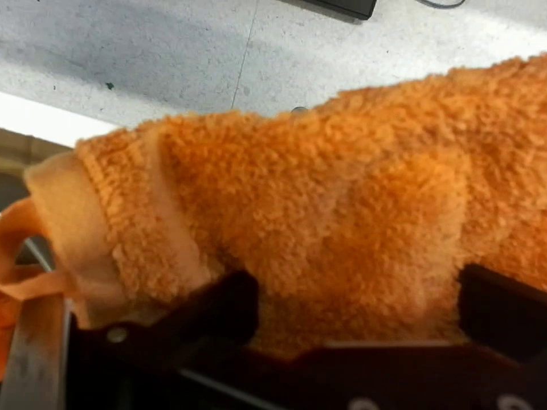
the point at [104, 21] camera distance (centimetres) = 67.8
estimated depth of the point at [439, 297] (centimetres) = 10.4
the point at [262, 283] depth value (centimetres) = 11.8
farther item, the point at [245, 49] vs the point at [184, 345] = point at [245, 49]
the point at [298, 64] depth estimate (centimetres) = 72.0
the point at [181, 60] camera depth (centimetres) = 69.4
